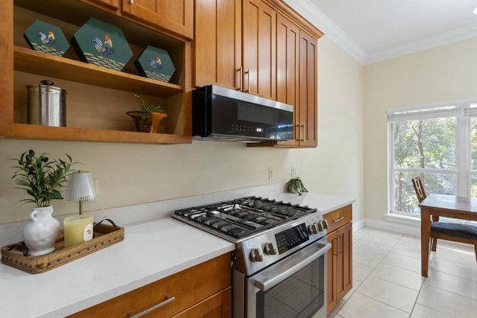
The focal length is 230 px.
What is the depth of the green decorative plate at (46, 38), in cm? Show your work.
Endpoints: (24, 31), (69, 46)
True span ≈ 19.3 cm
Span in pixels = √((69 - 24)² + (46 - 31)²) = 47 px
Depth = focal length × true span / span in pixels = 230 × 19.3 / 47 = 94.4 cm
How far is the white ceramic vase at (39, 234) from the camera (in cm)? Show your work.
Endpoints: (41, 207), (41, 255)
True span ≈ 18.3 cm
Span in pixels = 255 - 207 = 48 px
Depth = focal length × true span / span in pixels = 230 × 18.3 / 48 = 87.7 cm
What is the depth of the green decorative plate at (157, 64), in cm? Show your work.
Endpoints: (136, 58), (175, 70)
True span ≈ 22.1 cm
Span in pixels = √((175 - 136)² + (70 - 58)²) = 41 px
Depth = focal length × true span / span in pixels = 230 × 22.1 / 41 = 124.0 cm
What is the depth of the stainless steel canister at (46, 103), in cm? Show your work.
Endpoints: (47, 80), (47, 126)
True span ≈ 19.4 cm
Span in pixels = 126 - 80 = 46 px
Depth = focal length × true span / span in pixels = 230 × 19.4 / 46 = 97.0 cm
